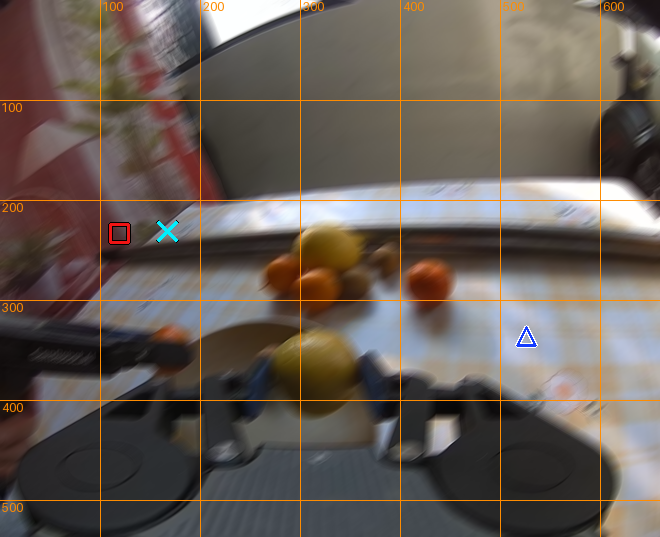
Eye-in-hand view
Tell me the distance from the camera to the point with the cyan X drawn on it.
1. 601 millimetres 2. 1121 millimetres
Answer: 1
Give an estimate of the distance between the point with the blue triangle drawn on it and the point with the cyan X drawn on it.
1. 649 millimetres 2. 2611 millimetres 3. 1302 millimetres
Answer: 1
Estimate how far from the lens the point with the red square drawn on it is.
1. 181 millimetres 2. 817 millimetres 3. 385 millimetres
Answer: 2
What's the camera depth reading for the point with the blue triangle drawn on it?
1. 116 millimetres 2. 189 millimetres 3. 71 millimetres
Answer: 2
